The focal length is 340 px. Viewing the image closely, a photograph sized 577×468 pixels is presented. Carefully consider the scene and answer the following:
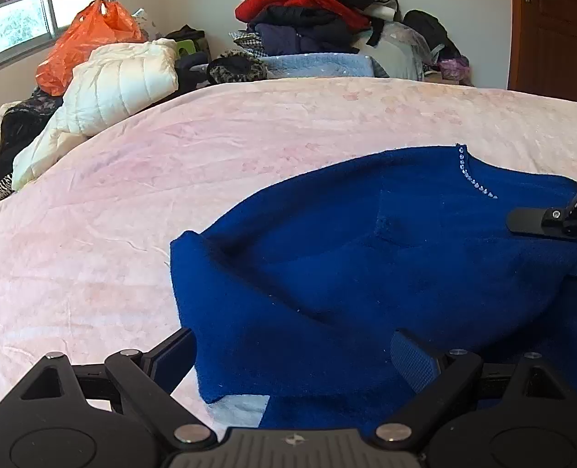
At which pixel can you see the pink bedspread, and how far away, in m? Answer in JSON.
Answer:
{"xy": [115, 221], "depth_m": 0.339}

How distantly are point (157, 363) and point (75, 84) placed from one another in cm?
84.5

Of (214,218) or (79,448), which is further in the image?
(214,218)

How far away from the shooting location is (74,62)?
73.5 centimetres

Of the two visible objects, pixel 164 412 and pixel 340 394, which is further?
pixel 340 394

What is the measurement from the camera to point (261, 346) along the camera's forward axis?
0.565 feet

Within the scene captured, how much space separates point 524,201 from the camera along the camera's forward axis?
28.2 centimetres

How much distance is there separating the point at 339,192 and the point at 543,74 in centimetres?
241.0

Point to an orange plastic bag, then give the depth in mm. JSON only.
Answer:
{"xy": [87, 42], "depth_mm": 775}

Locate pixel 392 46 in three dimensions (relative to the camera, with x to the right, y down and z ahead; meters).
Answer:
(0.554, -1.025, 1.599)

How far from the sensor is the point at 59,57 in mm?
737

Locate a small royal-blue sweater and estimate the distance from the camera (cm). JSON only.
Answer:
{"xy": [367, 266], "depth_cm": 22.9}

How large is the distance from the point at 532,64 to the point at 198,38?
8.139 feet

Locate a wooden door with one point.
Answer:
[573,24]

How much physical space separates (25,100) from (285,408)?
1078mm

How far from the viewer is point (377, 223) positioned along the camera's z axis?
268mm

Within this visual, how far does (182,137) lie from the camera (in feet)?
1.61

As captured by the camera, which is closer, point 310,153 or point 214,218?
point 214,218

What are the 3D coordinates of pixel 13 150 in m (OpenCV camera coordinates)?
(-0.732, -0.232, 0.675)

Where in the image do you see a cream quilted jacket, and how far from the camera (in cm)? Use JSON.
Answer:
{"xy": [115, 83], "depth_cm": 64.7}

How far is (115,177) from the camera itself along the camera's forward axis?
0.42 metres

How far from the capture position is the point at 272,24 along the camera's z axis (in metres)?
1.53
